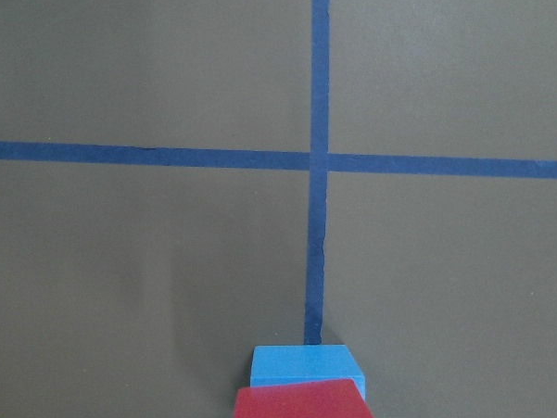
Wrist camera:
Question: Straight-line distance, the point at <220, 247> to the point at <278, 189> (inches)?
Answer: I'd say 2 in.

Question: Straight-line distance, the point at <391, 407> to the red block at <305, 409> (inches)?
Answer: I'd say 4 in.

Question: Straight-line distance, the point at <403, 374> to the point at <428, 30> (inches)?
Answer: I'd say 8 in.

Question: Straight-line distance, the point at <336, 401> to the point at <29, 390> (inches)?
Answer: I'd say 7 in.

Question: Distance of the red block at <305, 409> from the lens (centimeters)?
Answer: Roughly 16 cm.

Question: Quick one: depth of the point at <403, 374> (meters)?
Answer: Its depth is about 0.24 m.

